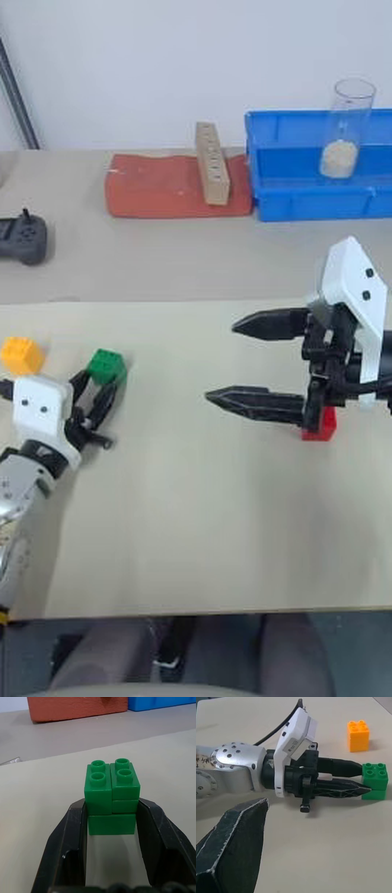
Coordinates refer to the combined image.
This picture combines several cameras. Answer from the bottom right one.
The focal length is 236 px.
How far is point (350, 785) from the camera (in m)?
0.29
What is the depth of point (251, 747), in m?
0.29
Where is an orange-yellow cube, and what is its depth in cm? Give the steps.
Location: (358, 735)
Edges: (357, 720), (359, 751)
Size in pixels = sqrt((359 - 357)**2 + (751 - 720)**2) = 31 px
True size ~ 5.0 cm
Depth = focal length * true size / size in pixels = 236 * 5.0 / 31 = 38.1 cm
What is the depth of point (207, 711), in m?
0.52
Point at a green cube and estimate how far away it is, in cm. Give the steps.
Location: (376, 780)
Edges: (375, 764), (375, 799)
Size in pixels = 799 - 764 = 35 px
True size ~ 4.6 cm
Depth = focal length * true size / size in pixels = 236 * 4.6 / 35 = 31.0 cm
